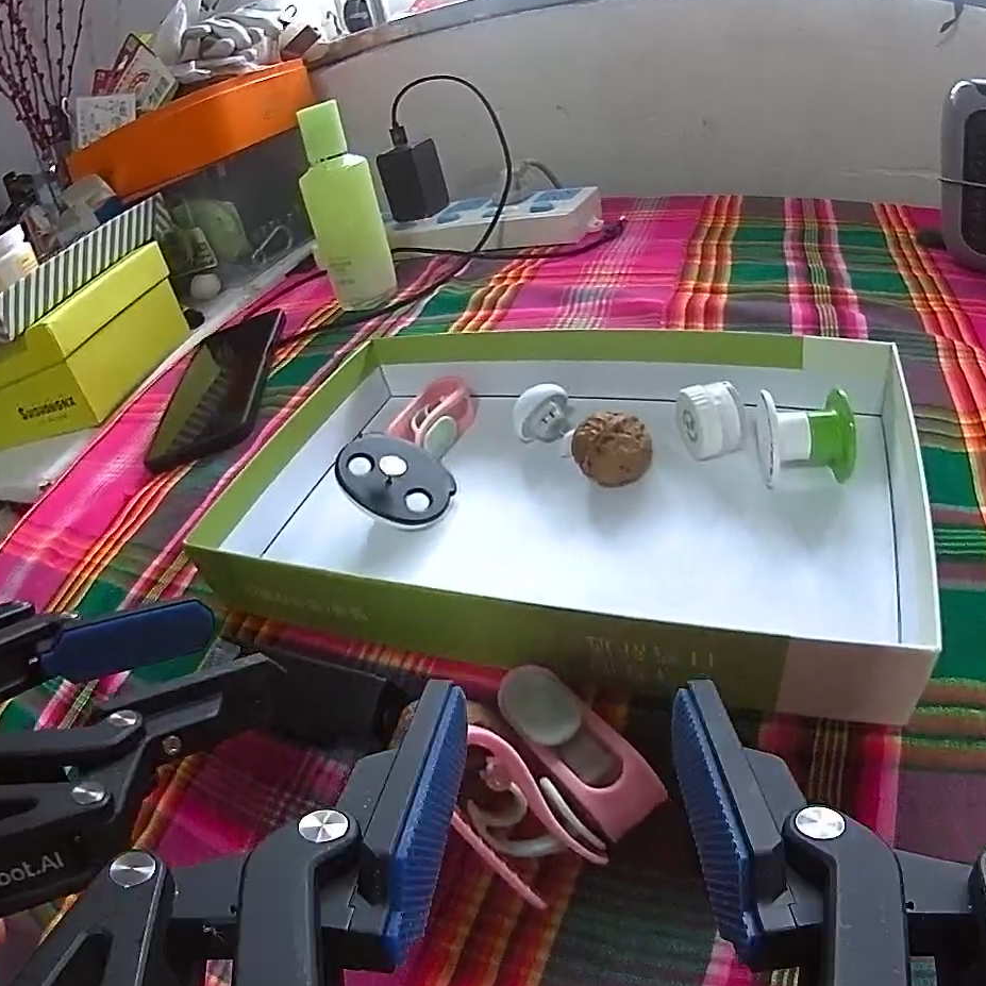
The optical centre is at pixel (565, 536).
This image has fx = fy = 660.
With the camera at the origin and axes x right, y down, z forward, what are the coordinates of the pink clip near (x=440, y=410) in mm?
(-52, -54, 274)

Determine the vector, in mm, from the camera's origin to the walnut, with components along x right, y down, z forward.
(18, -33, 231)

